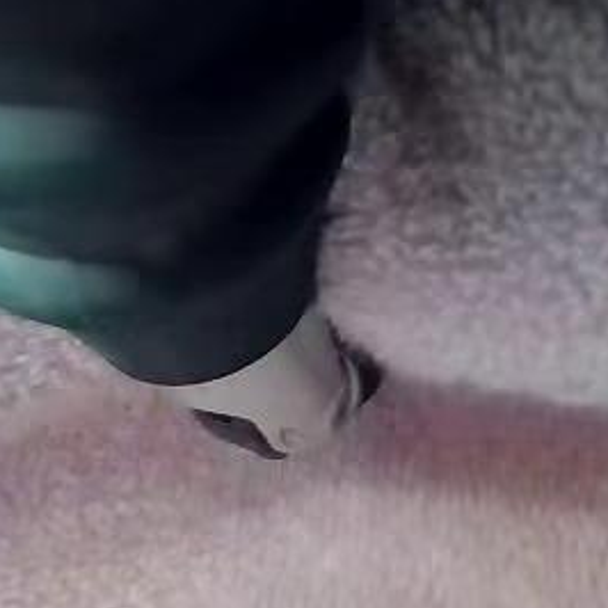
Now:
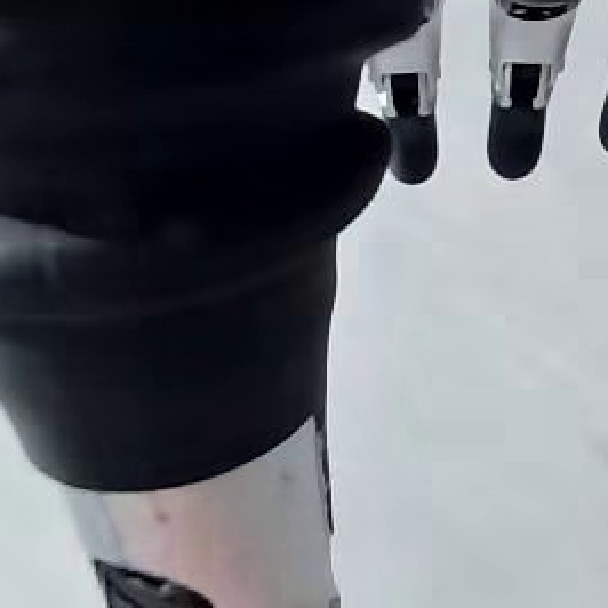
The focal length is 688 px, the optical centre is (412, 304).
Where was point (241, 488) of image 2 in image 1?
on the gripper
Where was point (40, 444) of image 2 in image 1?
on the gripper
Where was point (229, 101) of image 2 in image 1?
on the gripper
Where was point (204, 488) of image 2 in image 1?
on the gripper
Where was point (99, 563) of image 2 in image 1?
on the gripper
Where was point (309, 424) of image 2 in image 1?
on the gripper
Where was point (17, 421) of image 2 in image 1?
on the gripper
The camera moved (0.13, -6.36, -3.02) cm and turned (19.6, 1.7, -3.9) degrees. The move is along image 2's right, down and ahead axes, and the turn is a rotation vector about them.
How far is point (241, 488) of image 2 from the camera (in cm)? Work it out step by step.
Match in image 1: it moves with the camera, so can't triangulate
Depth ≈ 6.6 cm
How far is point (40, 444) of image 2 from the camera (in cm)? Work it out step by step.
Match in image 1: it moves with the camera, so can't triangulate
Depth ≈ 6.1 cm
